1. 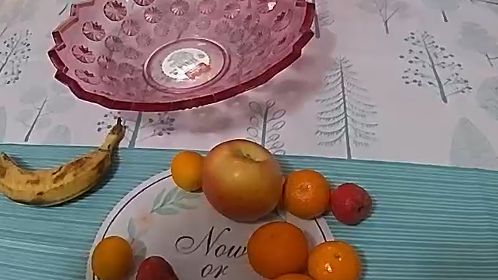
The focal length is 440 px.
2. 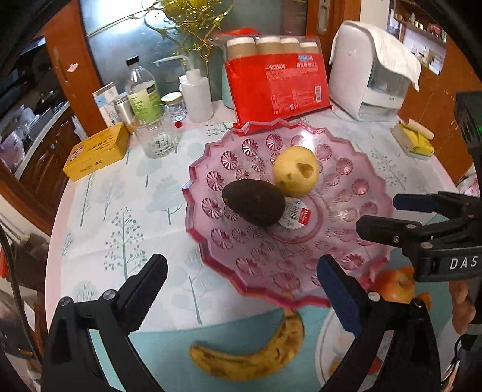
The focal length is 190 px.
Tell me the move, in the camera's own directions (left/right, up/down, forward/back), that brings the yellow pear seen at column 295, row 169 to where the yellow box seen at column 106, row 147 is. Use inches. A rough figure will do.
Left 14 inches, up 3 inches and forward 3 inches.
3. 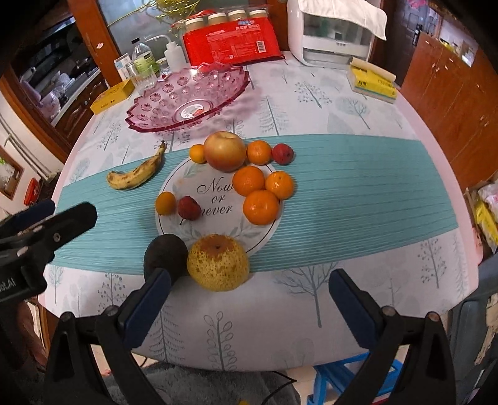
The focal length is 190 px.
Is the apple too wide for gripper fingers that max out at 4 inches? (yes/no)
No.
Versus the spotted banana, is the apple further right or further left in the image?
Right.
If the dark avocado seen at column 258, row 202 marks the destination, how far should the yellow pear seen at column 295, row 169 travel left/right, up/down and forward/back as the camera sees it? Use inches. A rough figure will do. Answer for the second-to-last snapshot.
Left 2 inches, down 2 inches and back 1 inch.
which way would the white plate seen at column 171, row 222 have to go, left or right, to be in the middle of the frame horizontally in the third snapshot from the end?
Right.
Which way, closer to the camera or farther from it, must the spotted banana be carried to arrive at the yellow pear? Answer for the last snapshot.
Closer.
